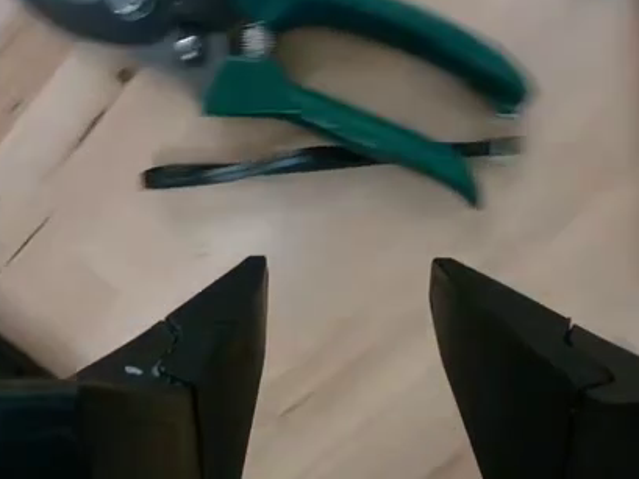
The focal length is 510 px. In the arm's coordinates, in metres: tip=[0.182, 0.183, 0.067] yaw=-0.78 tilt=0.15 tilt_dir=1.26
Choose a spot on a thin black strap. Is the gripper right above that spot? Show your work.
Thin black strap: at (317, 164)
Spot straight below the gripper: (347, 214)
Error right in the picture: about -0.010 m
Error up in the picture: about 0.018 m
Picture right, in the arm's axes = (cos(yaw), sin(yaw)) = (cos(-0.78), sin(-0.78)) = (0.711, -0.703)
Picture up, in the arm's axes = (-sin(yaw), cos(yaw)) = (0.703, 0.711)
Move = error right * picture right + error up * picture up = -0.010 * (0.711, -0.703) + 0.018 * (0.703, 0.711) = (0.006, 0.020) m
Goal = tip + move = (0.182, 0.183) + (0.006, 0.020) = (0.188, 0.203) m
Distance to move = sqrt(0.006^2 + 0.020^2) = 0.021 m
Lined up (within 0.02 m)? 0.021 >= 0.02, so no
